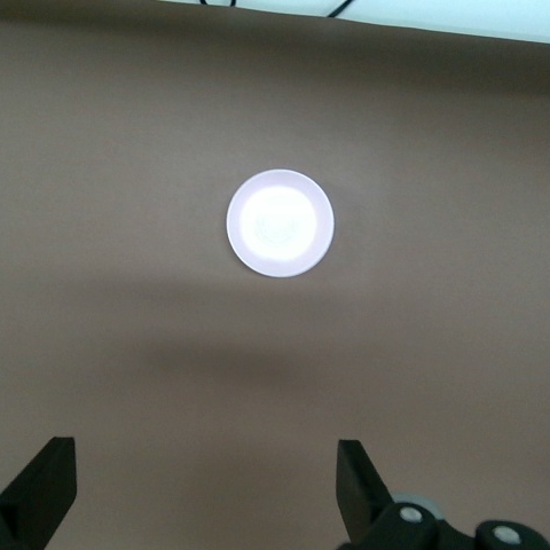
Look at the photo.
how wide the pink bowl is? Tell me briefly. About 12.8 centimetres, judging by the image.
Find the depth of the pink bowl. Tell me briefly. The depth is 53.5 centimetres.
